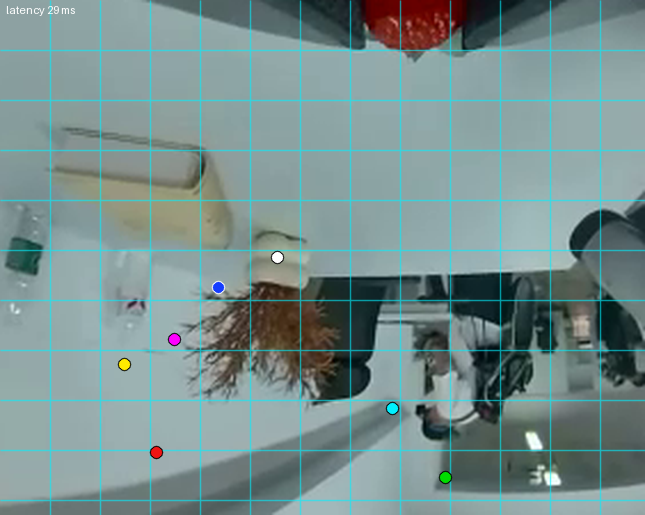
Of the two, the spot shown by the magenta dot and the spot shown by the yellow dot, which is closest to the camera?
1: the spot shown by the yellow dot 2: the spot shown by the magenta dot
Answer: 1
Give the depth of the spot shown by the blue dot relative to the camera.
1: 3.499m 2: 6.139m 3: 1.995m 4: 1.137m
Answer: 4
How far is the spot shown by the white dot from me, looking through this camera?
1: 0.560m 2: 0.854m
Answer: 1
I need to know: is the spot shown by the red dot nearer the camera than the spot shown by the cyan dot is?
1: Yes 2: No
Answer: 1
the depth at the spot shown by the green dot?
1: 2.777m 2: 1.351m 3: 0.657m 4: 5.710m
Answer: 1
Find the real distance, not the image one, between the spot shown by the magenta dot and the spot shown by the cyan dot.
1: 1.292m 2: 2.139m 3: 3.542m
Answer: 2
